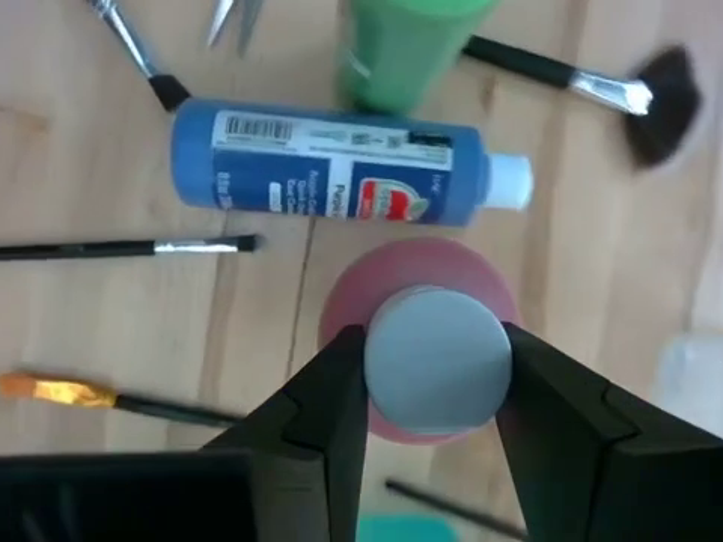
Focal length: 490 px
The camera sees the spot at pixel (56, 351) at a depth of 25.5 cm.
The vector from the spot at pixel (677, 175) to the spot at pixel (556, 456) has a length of 26.5 cm.
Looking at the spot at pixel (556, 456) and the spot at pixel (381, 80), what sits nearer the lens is the spot at pixel (556, 456).
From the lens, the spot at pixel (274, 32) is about 25.2 cm away.
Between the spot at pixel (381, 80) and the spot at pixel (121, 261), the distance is 16.1 cm.
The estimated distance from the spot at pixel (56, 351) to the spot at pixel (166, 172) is 10.6 cm.
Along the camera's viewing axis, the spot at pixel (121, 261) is 25.5 cm out.
